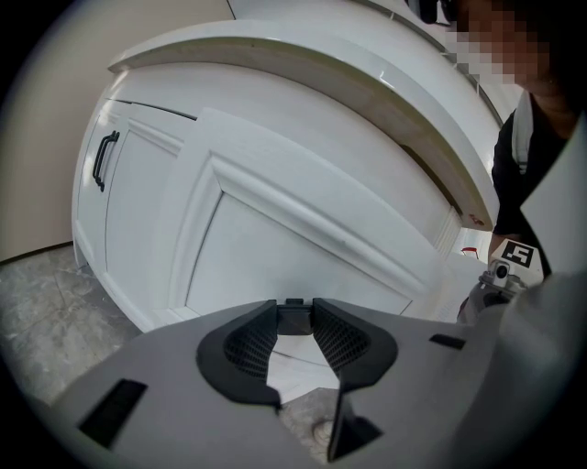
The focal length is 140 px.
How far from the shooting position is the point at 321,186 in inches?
3.83

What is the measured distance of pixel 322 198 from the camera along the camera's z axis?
0.099 m

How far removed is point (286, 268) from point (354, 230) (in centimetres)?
6.6

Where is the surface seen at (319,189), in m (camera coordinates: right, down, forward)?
(0.019, -0.032, 0.098)

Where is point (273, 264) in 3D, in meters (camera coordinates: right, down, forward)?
(-0.018, 0.028, 0.121)

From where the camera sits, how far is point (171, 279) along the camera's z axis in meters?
0.117

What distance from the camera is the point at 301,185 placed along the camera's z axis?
0.318 ft

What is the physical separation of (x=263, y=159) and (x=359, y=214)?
83 millimetres

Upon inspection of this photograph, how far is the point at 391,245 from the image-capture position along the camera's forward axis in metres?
0.104

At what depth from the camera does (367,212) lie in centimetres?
10.0

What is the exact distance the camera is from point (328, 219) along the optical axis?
0.333ft

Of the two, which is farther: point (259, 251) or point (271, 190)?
point (259, 251)

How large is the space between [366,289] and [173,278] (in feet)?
0.656

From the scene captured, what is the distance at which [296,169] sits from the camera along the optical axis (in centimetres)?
9.5

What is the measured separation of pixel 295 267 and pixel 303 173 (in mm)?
79

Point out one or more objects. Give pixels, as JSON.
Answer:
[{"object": "black handle", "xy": [100, 159]}]
